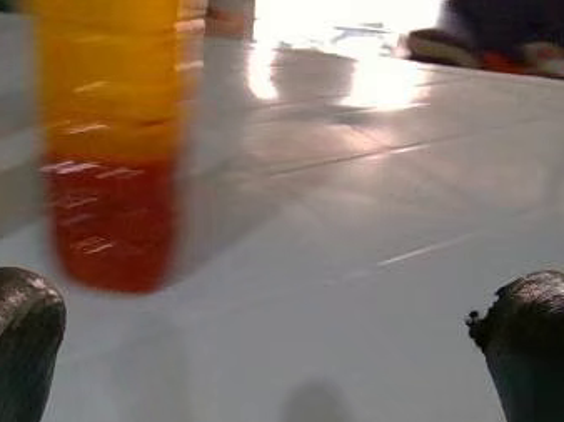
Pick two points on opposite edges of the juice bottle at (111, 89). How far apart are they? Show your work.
Real size ≈ 5.5 cm
Endpoints: (40, 89), (192, 89)
Size in pixels = 192 − 40 = 152 px
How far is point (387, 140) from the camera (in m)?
0.487
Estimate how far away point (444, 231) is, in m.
0.359
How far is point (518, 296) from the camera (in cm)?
9.4
